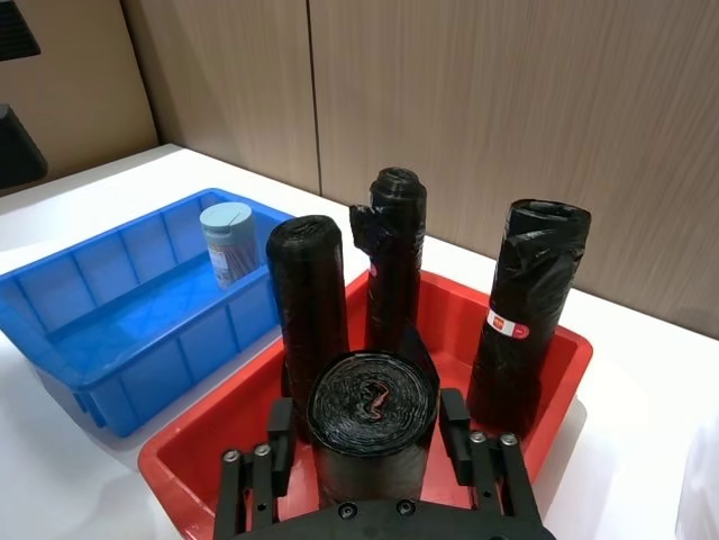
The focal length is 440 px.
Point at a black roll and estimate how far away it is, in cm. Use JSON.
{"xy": [371, 422], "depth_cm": 14.3}
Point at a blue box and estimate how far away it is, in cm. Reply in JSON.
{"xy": [102, 326], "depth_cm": 41.1}
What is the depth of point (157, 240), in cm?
45.6
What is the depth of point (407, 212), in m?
0.295
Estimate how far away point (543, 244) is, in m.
0.242
